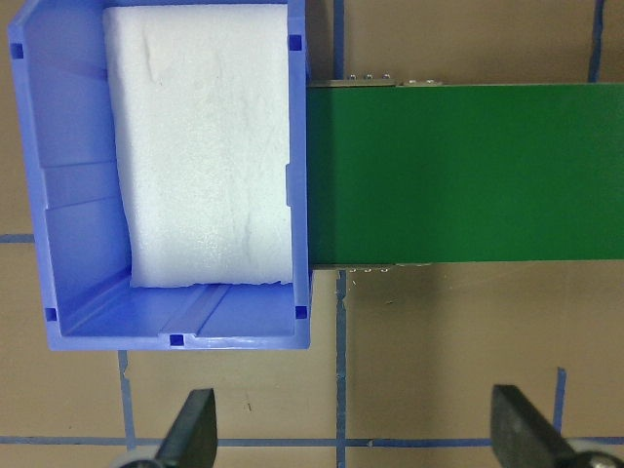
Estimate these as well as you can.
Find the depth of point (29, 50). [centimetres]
31.3 cm
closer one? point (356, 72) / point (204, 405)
point (204, 405)
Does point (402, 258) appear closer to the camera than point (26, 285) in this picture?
yes
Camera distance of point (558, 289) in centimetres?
47.4 cm
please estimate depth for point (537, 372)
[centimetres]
49.3 cm
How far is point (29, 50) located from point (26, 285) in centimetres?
27.5 cm
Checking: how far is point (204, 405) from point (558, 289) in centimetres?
44.6 cm
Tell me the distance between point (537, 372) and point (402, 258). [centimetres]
23.2 cm
